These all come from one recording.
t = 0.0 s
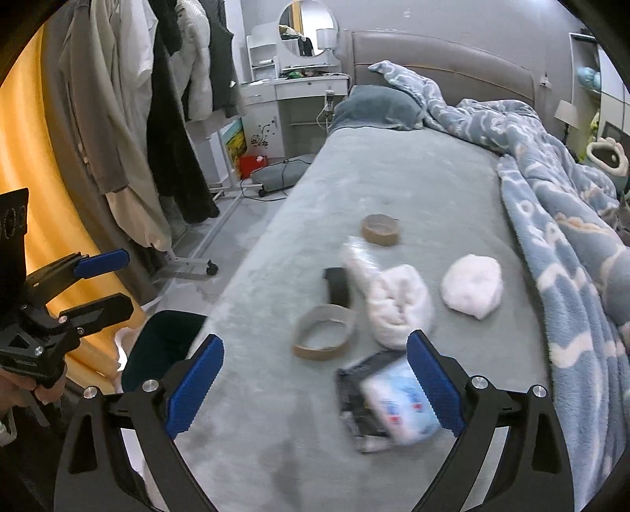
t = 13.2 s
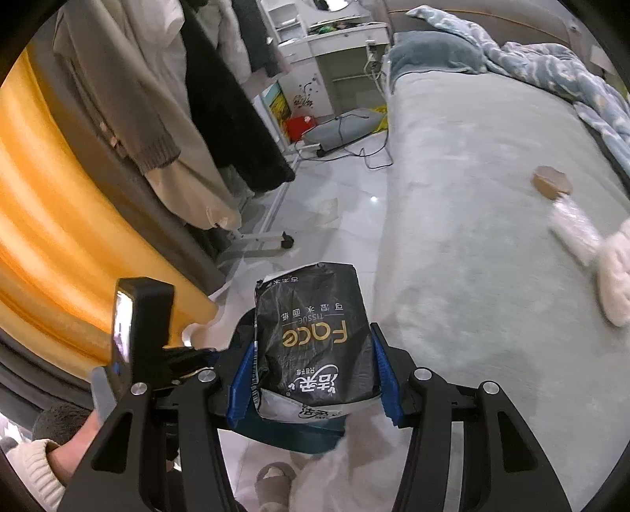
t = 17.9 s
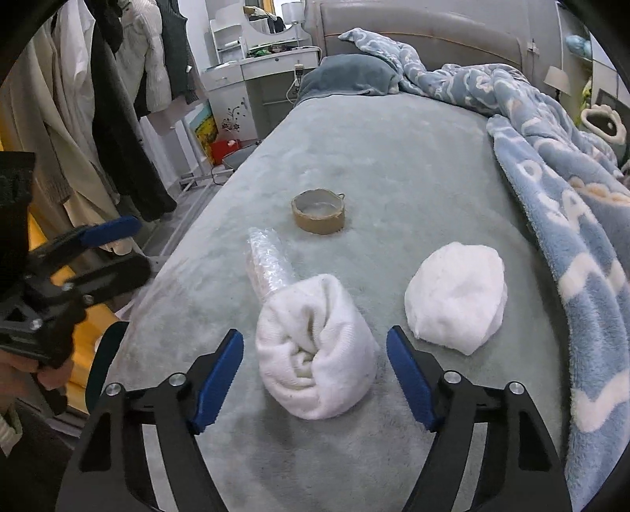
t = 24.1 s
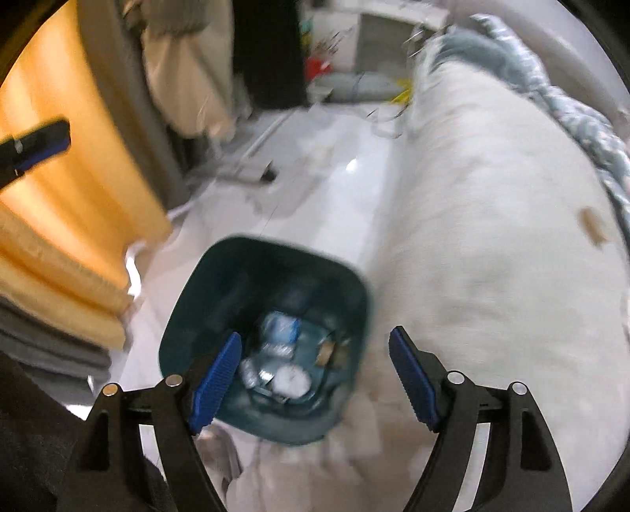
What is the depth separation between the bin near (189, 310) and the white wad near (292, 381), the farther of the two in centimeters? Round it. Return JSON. {"estimate_cm": 14}
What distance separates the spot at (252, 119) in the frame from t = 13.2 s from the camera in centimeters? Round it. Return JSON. {"estimate_cm": 48}
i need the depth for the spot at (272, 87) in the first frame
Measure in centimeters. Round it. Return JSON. {"estimate_cm": 127}
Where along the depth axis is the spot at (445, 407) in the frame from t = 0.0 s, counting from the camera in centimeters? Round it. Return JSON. {"estimate_cm": 7}
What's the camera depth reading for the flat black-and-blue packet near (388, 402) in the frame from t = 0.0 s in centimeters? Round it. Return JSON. {"estimate_cm": 13}
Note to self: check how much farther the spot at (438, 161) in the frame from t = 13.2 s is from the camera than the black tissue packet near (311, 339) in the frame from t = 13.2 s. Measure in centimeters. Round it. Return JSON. {"estimate_cm": 16}
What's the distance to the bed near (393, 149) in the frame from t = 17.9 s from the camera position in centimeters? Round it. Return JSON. {"estimate_cm": 32}
